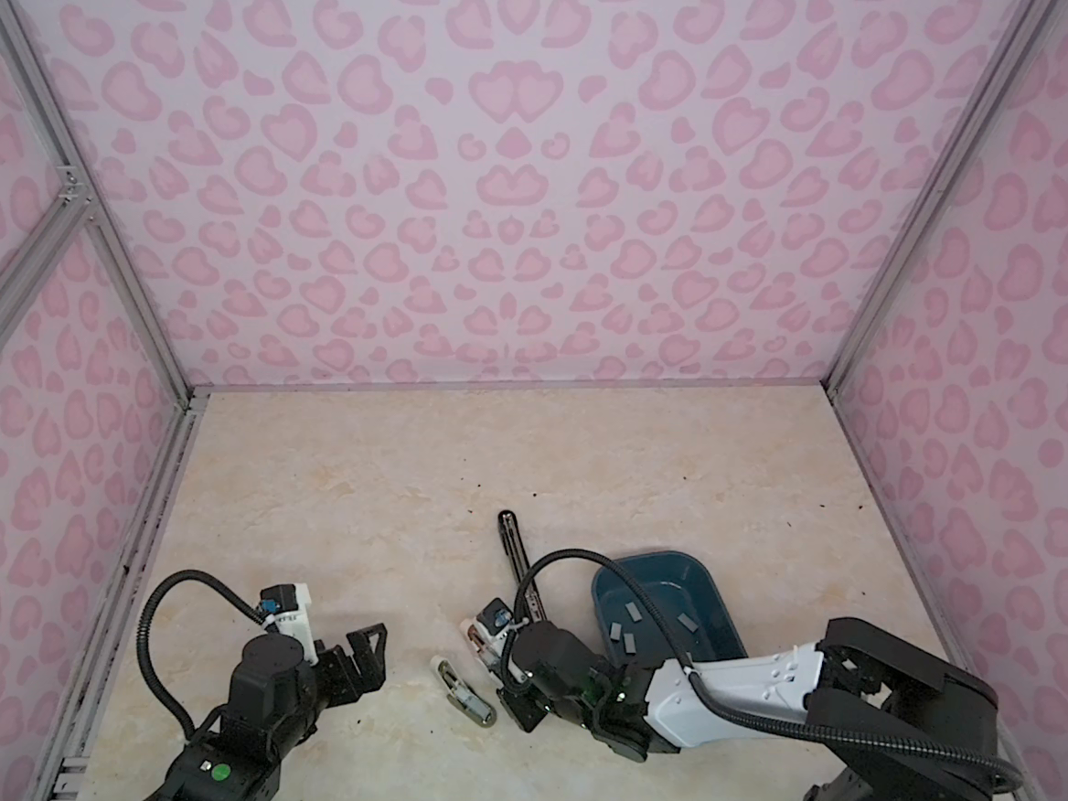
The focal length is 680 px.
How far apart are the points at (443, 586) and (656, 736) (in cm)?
42.1
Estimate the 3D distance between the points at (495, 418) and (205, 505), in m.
0.50
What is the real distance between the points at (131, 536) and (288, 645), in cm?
58.2
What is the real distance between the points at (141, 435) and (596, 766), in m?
0.88
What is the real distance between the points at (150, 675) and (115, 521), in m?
0.57
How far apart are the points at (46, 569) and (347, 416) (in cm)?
50.4
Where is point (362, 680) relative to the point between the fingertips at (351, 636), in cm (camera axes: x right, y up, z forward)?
2.8, -2.4, -8.8
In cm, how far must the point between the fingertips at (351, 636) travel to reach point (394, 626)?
11.3
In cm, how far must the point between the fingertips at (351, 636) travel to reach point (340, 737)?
13.1
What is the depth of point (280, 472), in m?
1.12
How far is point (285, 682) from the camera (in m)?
0.63
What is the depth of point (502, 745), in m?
0.84
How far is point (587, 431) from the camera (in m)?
1.18
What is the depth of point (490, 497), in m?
1.08
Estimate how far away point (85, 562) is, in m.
0.99
